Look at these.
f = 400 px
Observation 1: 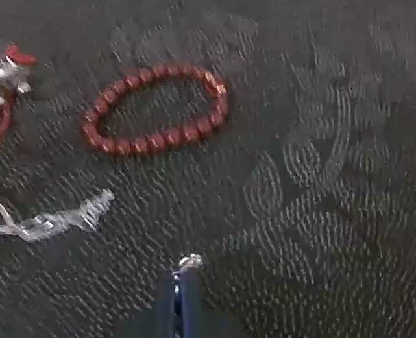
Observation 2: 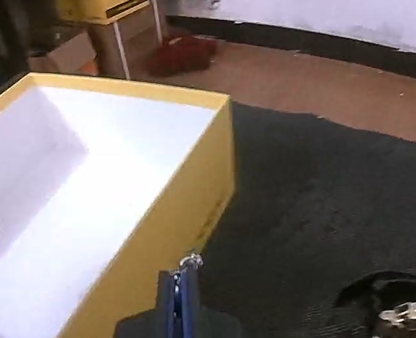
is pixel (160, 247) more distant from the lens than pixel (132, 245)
yes
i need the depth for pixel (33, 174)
about 428 millimeters
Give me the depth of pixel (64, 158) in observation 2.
about 446 millimeters
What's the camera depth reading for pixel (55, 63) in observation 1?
about 220 millimeters
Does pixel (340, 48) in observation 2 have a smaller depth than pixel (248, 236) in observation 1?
no
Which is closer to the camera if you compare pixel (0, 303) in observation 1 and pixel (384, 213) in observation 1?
pixel (0, 303) in observation 1
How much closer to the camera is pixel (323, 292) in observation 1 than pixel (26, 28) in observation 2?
1238 millimeters
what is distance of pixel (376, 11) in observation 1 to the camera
about 254 millimeters
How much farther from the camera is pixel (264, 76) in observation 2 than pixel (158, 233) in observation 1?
1303 millimeters
